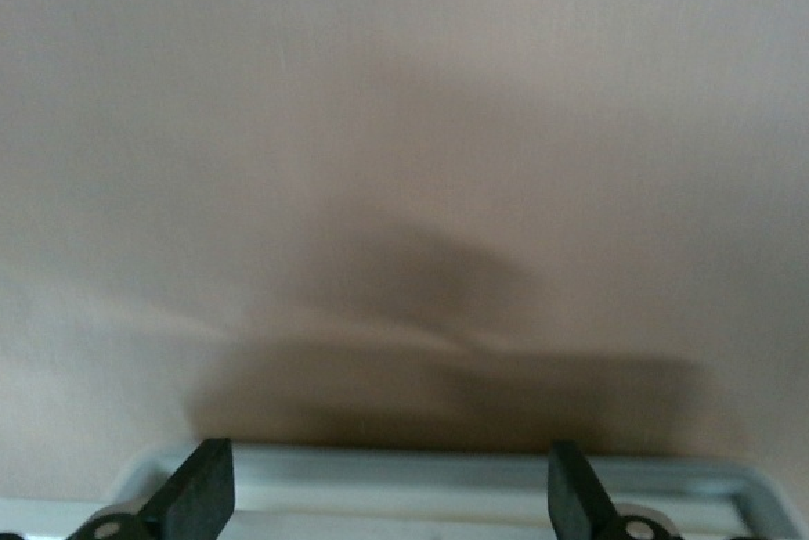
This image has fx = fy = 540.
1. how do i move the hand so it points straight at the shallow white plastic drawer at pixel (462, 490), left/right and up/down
Move the gripper 3 cm to the right and 4 cm down.
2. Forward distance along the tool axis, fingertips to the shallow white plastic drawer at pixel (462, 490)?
About 6 cm.
